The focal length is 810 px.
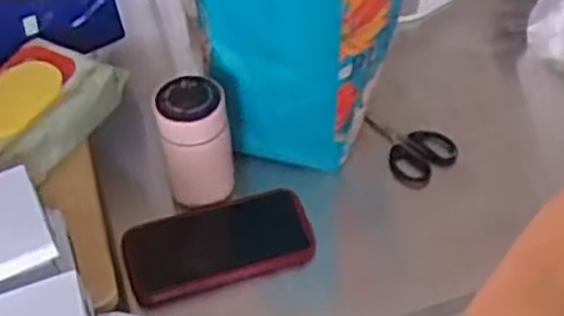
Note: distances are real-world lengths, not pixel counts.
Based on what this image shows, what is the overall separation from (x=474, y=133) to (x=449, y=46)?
0.18m

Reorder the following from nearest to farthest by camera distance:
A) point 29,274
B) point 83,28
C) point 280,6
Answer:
point 29,274 < point 280,6 < point 83,28

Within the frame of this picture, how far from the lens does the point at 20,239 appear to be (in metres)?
0.62

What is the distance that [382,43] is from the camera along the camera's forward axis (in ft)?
2.52

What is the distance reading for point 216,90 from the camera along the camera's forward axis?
29.46 inches

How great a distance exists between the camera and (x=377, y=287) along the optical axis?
733 millimetres

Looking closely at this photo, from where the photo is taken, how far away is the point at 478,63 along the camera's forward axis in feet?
3.29

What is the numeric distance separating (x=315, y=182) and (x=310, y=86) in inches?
5.19

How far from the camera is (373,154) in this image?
86.0cm

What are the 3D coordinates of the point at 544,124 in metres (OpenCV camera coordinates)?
(0.282, -0.036, 0.862)

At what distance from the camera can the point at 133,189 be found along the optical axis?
881 millimetres

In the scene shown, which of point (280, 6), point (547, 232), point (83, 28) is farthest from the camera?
point (83, 28)

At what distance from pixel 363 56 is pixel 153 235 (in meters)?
0.26

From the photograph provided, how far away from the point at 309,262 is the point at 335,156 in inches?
4.90

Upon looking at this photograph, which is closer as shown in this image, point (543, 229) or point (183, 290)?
point (543, 229)

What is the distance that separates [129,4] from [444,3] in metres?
0.43

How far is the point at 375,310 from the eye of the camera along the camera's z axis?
713 millimetres

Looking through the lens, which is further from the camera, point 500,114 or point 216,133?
point 500,114

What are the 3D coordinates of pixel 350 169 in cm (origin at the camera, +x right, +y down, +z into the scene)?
(7.3, 1.2, 85.1)

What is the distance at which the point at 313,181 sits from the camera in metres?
0.84

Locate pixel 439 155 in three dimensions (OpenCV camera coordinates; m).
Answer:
(0.163, -0.003, 0.833)

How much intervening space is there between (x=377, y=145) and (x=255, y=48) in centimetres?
19.9

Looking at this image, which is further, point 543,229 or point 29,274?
point 29,274
